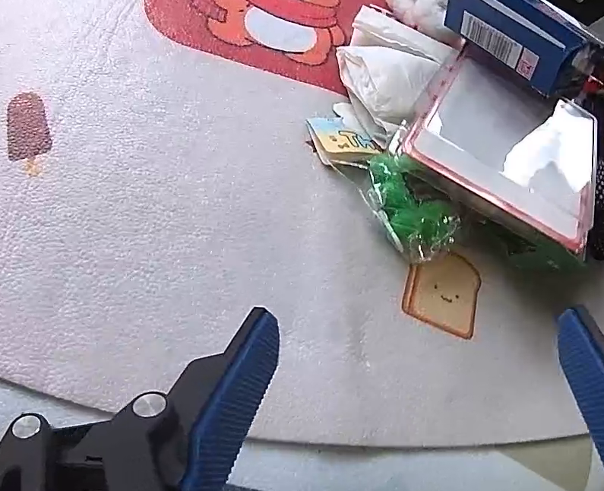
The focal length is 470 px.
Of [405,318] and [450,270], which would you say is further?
[450,270]

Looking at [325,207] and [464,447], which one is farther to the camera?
[325,207]

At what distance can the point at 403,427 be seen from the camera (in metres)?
0.171

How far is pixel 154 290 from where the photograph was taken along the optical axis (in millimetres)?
166

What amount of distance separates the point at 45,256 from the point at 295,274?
99mm

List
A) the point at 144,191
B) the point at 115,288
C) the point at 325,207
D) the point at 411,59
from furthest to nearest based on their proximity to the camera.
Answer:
the point at 411,59 > the point at 325,207 > the point at 144,191 > the point at 115,288

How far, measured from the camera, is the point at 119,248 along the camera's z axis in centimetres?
16.8

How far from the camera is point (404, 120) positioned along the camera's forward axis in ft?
0.721

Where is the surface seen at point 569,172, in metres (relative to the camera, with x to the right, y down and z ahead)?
(0.136, -0.036, 0.210)

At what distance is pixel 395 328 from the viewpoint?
19.2cm

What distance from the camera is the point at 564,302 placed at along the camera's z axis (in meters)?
0.233

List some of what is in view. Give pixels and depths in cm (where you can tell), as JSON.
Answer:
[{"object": "patterned cover", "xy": [39, 63], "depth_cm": 18.7}, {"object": "clear red-rimmed tray", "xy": [510, 154]}, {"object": "blue box", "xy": [518, 33], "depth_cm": 20.7}, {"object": "green plastic scrap", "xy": [412, 207], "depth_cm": 20.0}]

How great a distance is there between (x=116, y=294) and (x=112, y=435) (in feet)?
0.302

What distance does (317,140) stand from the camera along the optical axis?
222 mm

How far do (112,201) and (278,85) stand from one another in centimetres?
10.9

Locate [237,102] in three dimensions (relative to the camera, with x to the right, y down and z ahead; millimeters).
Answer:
(-33, -68, 220)

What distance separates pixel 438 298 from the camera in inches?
8.12

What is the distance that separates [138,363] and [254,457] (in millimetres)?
50
